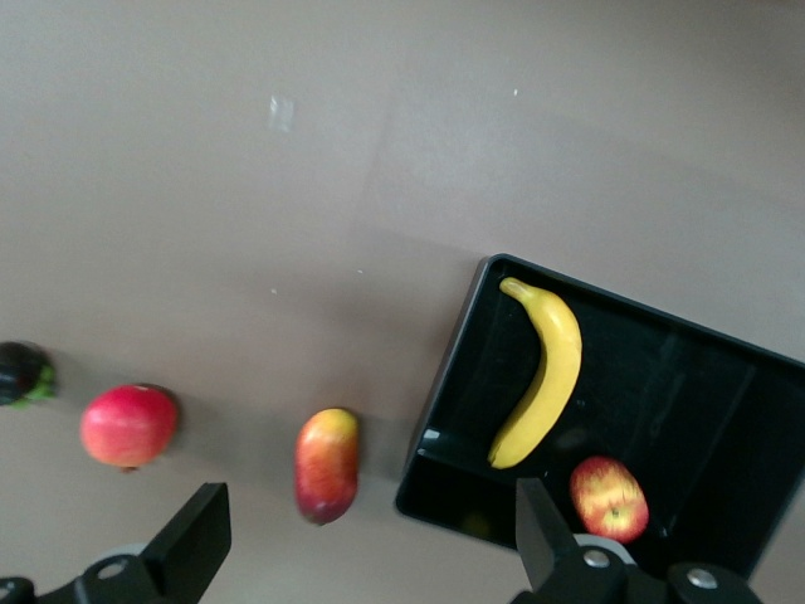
Query: Which side would I find the banana near (544, 371) on relative to my fingers, left or right?
Result: Right.
Query: Which side would I find the apple near (610, 500) on relative to my fingers, left or right?
Result: Right.
Query: Which side would I find the mango near (327, 463) on relative to my fingers, left or right?
Result: Left.
Query: Which side would I find the red pomegranate near (127, 425) on relative to my fingers, left or right?
Result: Left.
Query: In the gripper's own coordinates, how far up or down is the apple near (610, 500) from its approach axis?
Result: 5.6 inches down.
Query: How far does the hand need to go straight ahead to be even with the apple near (610, 500)?
Result: 10.9 inches.
